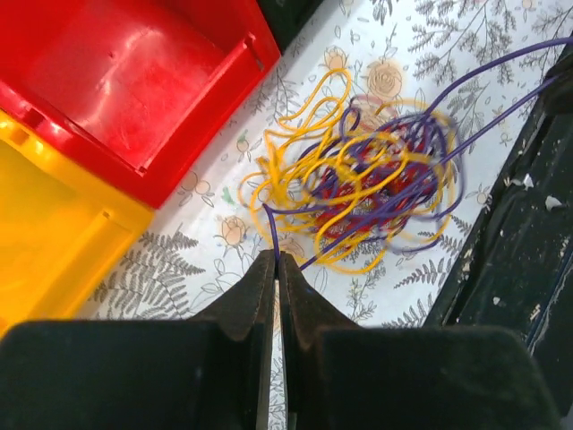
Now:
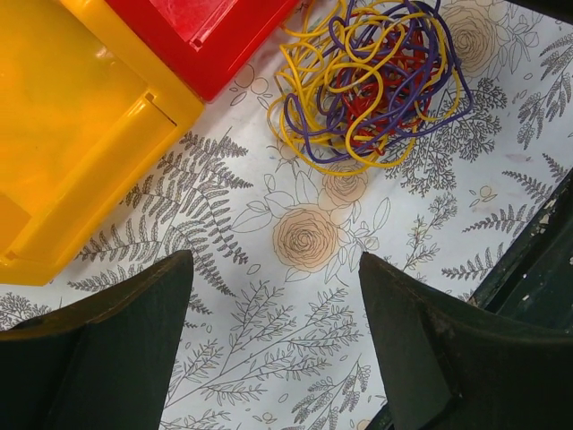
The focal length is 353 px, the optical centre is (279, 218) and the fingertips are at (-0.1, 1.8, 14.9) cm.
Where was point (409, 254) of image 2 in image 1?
[350, 314]
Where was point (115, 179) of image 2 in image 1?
[83, 280]
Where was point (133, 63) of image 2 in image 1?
[90, 193]
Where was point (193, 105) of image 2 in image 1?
[144, 214]
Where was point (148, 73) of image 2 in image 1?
[102, 199]
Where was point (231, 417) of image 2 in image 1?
out of view
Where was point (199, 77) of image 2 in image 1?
[146, 194]
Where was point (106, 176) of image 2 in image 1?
[74, 280]
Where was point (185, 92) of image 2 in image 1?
[136, 207]
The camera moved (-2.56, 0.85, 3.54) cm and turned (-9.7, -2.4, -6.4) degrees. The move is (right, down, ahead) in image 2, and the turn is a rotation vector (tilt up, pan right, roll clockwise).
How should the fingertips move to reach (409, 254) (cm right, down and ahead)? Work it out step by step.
In image 1: (350, 314)
Lens distortion: small
Without the rotation = (350, 314) rotated by (9.7, 2.4, 6.4) degrees = (355, 261)
Parallax in x = 355 - 409 = -54 px
Pixels from centre = 355 - 279 = 76 px
Depth = (focal length * move right - pixels from centre * move ahead) / parallax = (353 * (-2.56) - 76 * 3.54) / (-54) = (-903.68 - 269.04) / (-54) = -1172.72 / (-54) = 21.7 cm
Right of the camera = (x - centre x) * depth / focal length = (409 - 279) * 21.7 / 353 = 8.0 cm
Down from the camera = (y - centre y) * depth / focal length = (254 - 218) * 21.7 / 353 = 2.2 cm
Offset = (right, down, depth) - fingertips = (8.0, 2.2, 21.7) - (-0.1, 1.8, 14.9) = (8.1, 0.4, 6.8) cm
Between the fingers? no
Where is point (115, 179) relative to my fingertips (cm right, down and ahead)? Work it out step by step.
In image 1: (83, 280)
Lens distortion: small, but the point shifts too little to triangulate reliably
Depth by eye ≈ 16.0 cm
Right of the camera = (x - centre x) * depth / focal length = (115 - 279) * 16.0 / 353 = -7.4 cm
Down from the camera = (y - centre y) * depth / focal length = (179 - 218) * 16.0 / 353 = -1.8 cm
Offset = (right, down, depth) - fingertips = (-7.4, -1.8, 16.0) - (-0.1, 1.8, 14.9) = (-7.3, -3.6, 1.1) cm
Between the fingers? no
